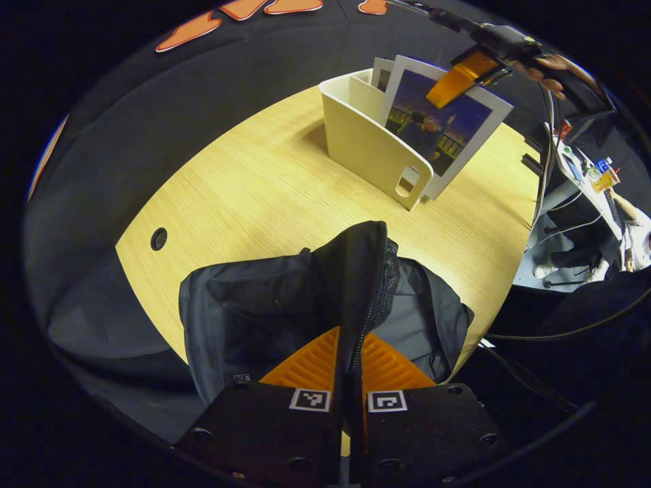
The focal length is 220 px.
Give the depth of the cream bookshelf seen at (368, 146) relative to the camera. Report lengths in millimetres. It's 298 mm away.
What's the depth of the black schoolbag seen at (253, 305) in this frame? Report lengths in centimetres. I'd estimate 27.7 cm.
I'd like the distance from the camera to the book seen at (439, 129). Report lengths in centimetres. It's 21.2 cm away.
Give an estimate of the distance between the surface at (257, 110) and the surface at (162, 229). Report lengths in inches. It comes to 16.8 in.
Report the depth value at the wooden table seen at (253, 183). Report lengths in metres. About 0.405 m from the camera.
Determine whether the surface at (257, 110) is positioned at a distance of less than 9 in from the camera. nope
